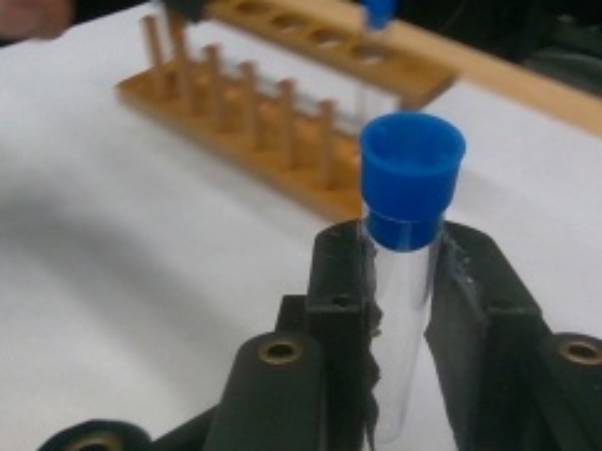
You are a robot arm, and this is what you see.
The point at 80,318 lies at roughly 0.274 meters from the camera.
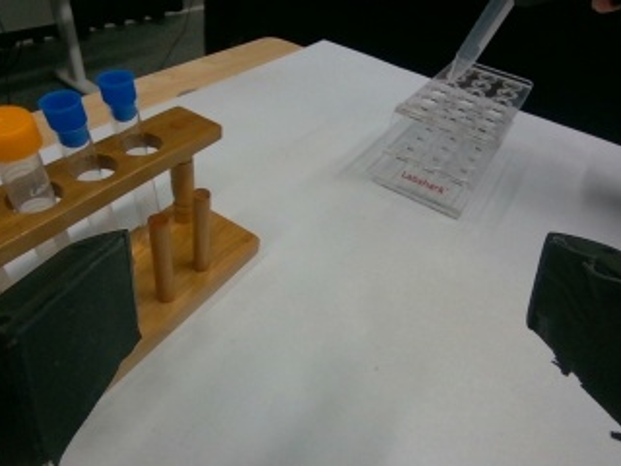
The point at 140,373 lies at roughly 0.215 meters from the camera.
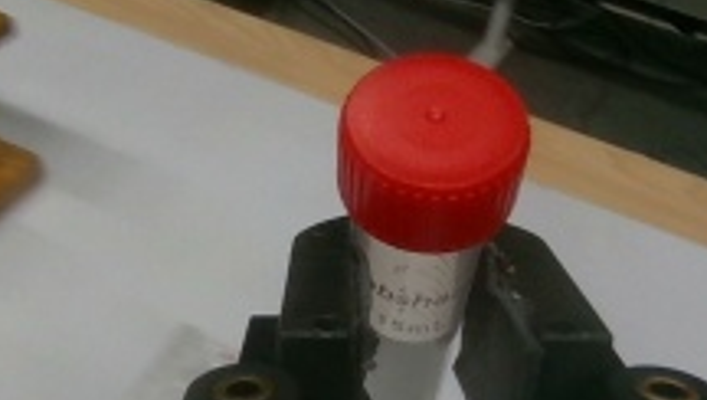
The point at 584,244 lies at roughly 0.364 meters from the camera.
